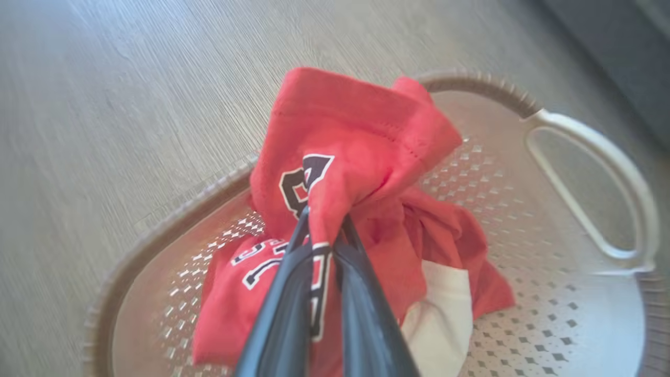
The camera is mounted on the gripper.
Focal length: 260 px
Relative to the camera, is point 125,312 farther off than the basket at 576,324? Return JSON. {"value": false}
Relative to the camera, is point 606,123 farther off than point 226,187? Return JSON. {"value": true}
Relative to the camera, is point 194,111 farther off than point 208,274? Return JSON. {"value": true}
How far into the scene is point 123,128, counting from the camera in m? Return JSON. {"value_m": 0.296}
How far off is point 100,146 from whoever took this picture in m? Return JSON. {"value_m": 0.291}
